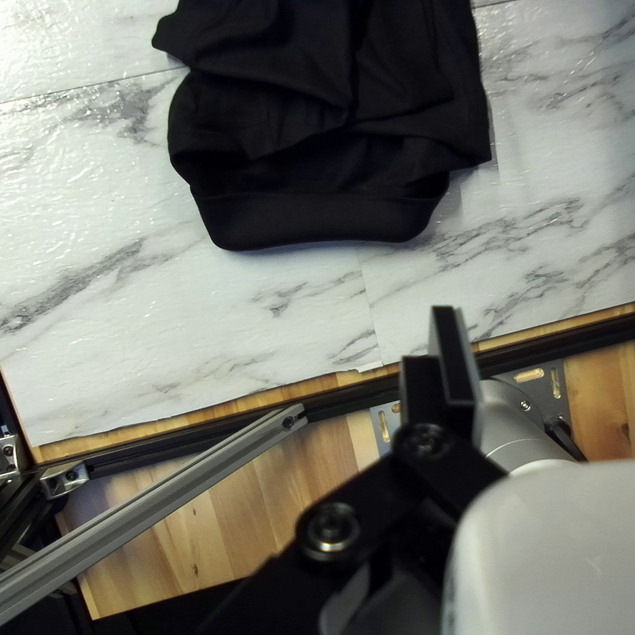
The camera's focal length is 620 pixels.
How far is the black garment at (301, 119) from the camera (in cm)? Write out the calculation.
Real size ≈ 25.1 cm
Opposite edges: (169, 127), (486, 109)
Size in pixels = √((486 - 169)² + (127 - 109)²) = 318 px
Distance = focal length × real size / size in pixels = 620 × 25.1 / 318 = 48.9 cm
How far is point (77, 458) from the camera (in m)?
0.523
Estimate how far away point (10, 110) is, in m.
0.469
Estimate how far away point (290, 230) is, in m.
0.490
